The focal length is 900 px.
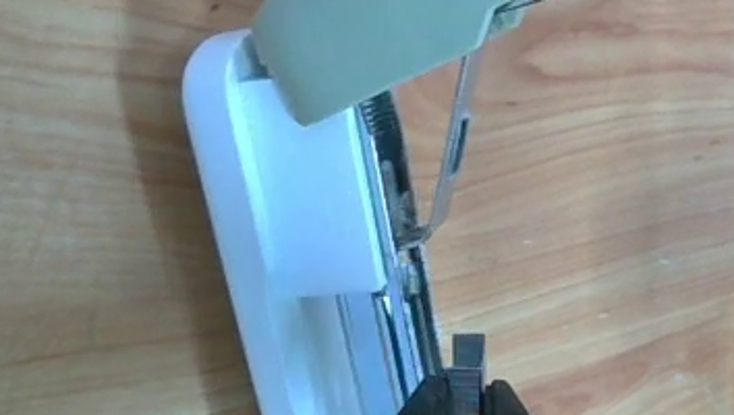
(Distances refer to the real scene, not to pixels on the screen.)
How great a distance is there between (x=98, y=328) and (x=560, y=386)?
0.131m

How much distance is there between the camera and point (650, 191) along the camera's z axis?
0.841 feet

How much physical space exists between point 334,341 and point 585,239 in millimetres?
100

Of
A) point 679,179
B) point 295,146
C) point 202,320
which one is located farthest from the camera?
point 679,179

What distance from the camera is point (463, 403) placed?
138mm

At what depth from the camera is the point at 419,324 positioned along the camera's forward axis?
16.0cm

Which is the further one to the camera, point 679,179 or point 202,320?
point 679,179

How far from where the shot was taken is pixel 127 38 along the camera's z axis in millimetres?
157

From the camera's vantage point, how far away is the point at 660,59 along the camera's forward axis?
0.254m

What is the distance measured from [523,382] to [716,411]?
0.106 metres

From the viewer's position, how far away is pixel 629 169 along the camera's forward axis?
249 millimetres

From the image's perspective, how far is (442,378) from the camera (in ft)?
0.465

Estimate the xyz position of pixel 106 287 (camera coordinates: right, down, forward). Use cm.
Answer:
(-4.4, 1.4, 15.8)

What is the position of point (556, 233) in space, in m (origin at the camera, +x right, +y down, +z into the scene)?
(0.050, 0.007, 0.232)

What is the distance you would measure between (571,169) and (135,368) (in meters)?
0.124

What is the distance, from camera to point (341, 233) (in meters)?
0.151

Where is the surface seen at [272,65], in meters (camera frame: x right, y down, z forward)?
(-0.014, -0.022, 0.143)

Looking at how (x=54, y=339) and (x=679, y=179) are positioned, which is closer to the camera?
(x=54, y=339)

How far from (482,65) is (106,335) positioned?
0.104 meters

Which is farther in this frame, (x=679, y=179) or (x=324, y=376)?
(x=679, y=179)

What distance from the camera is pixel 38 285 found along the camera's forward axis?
151 mm

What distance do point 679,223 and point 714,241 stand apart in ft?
0.077

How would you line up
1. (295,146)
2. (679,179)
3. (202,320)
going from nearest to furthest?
(295,146)
(202,320)
(679,179)
